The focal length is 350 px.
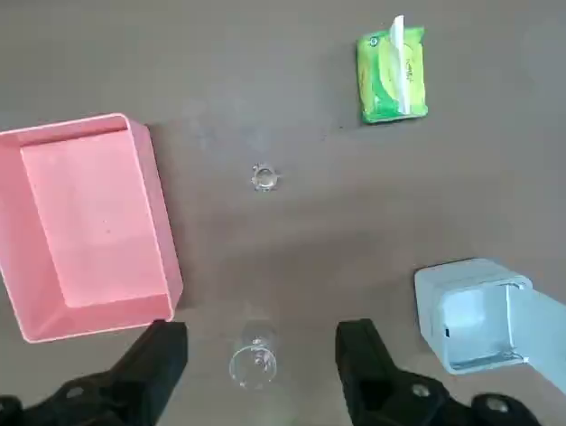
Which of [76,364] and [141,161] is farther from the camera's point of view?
[76,364]

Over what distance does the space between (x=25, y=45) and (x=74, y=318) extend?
45.6 centimetres

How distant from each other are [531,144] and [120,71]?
0.71 meters

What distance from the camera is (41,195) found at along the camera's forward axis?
60.6 cm

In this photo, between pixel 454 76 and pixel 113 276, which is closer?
pixel 454 76

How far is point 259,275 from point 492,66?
0.54 m

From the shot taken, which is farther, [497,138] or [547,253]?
[547,253]

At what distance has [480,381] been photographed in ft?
2.27

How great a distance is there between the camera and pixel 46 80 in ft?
1.89

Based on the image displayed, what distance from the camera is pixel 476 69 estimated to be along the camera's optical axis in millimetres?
582

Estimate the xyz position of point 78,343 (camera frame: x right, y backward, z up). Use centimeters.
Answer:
(-38.9, -66.1, -24.8)

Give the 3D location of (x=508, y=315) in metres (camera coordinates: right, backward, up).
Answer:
(0.374, -0.569, -0.169)

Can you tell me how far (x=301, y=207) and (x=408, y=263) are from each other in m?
0.23

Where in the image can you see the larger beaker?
(253, 360)

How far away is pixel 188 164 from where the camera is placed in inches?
23.77

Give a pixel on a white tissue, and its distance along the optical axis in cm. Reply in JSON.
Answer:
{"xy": [398, 36], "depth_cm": 48.2}

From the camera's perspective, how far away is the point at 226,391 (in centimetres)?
68.5

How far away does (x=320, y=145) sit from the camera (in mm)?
601

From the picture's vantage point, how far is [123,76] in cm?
57.6
